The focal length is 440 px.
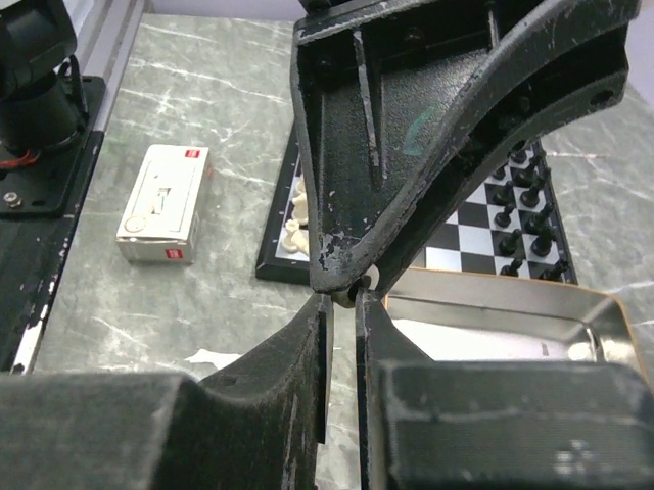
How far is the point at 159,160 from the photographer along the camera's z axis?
1.334 feet

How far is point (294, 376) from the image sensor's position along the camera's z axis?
0.244ft

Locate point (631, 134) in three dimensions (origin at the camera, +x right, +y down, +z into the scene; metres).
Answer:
(0.399, -0.146, 0.547)

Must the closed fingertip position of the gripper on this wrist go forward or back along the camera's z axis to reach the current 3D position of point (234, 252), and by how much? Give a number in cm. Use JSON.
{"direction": "forward", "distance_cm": 24.5}

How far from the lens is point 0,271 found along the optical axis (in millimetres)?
367

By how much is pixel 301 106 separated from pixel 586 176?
0.469 meters

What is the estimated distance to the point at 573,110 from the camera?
14.5cm

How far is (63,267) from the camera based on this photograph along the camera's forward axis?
1.235 ft

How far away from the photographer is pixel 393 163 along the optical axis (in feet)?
0.435

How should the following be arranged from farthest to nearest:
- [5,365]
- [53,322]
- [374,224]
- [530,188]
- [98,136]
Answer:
[98,136], [530,188], [53,322], [5,365], [374,224]

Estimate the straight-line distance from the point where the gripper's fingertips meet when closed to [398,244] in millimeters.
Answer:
25

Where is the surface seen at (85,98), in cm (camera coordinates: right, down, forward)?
(-24.9, -15.2, 47.7)

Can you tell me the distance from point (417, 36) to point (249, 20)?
1.909 feet

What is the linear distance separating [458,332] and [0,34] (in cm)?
41.1

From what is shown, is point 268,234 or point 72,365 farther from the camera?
point 268,234

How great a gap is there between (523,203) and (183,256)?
32.6 centimetres

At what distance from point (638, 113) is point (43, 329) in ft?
2.377

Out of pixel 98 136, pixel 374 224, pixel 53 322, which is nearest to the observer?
pixel 374 224

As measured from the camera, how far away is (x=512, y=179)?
0.452 metres

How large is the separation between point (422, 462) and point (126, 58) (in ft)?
2.057

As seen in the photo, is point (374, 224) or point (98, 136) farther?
point (98, 136)

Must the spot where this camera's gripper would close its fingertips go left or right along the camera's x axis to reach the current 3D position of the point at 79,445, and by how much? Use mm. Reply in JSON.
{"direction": "left", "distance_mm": 24}

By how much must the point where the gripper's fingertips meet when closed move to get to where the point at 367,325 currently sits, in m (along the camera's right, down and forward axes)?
(0.003, 0.001, -0.045)

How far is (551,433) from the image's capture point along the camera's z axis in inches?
1.17

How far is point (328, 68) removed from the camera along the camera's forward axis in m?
0.145

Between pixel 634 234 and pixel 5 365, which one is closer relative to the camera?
pixel 5 365

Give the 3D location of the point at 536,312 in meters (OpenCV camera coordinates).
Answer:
(0.177, 0.057, 0.359)
